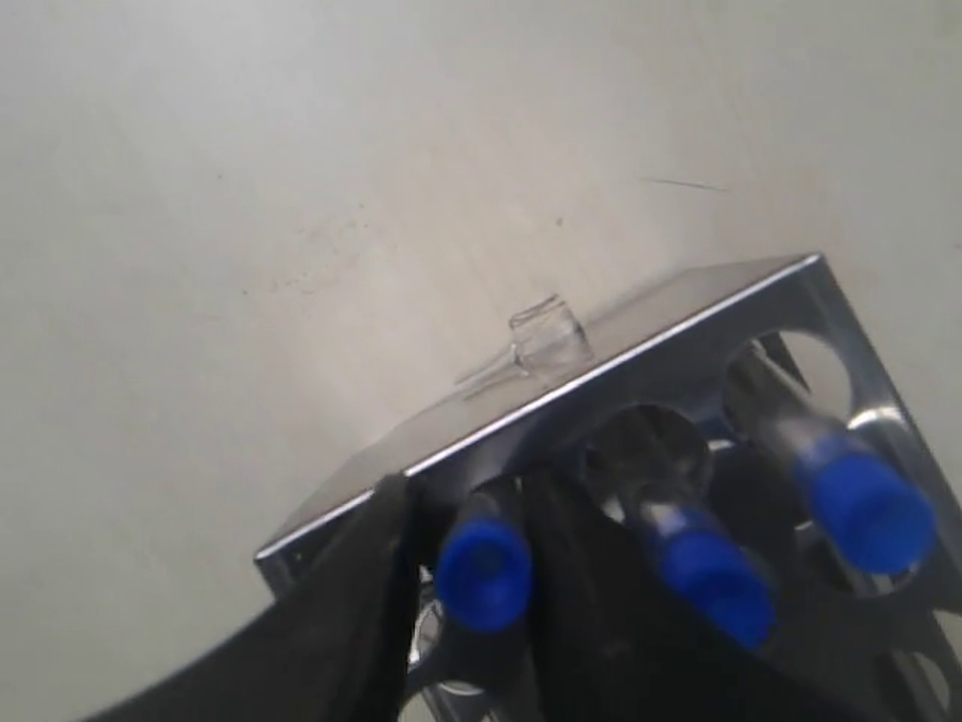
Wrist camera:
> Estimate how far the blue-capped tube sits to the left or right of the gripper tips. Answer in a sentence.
It's 1 mm right.
